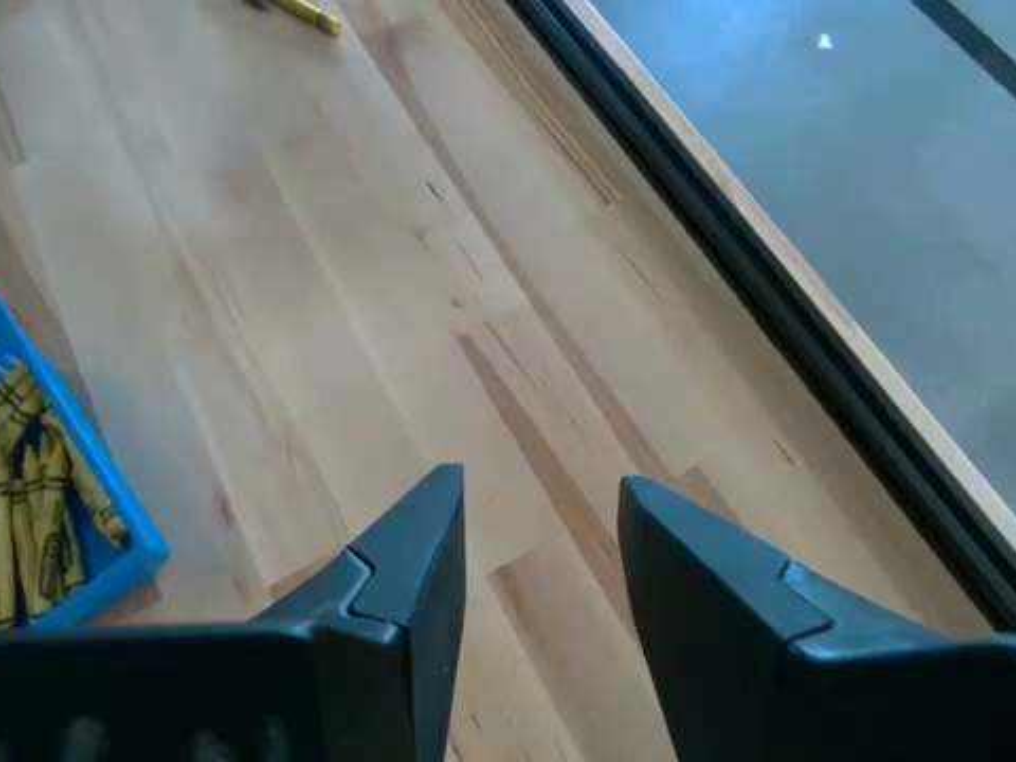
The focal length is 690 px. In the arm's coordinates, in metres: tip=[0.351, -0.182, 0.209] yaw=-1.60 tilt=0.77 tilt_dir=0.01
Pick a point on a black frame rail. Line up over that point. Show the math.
Black frame rail: pixel (983, 561)
Spot straight below the gripper: (536, 614)
Gap right in the picture ≈ 0.198 m
Gap up in the picture ≈ 0.021 m
Picture right, in the arm's axes = (cos(yaw), sin(yaw)) = (cos(-1.60), sin(-1.60)) = (-0.029, -1.000)
Picture up, in the arm's axes = (-sin(yaw), cos(yaw)) = (1.000, -0.029)
Move = gap right * picture right + gap up * picture up = 0.198 * (-0.029, -1.000) + 0.021 * (1.000, -0.029) = (0.015, -0.199) m
Target = tip + move = (0.351, -0.182) + (0.015, -0.199) = (0.366, -0.381) m
Distance to move = sqrt(0.015^2 + (-0.199)^2) = 0.200 m
Lined up before moving (within 0.02 m)? 0.200 >= 0.02, so no
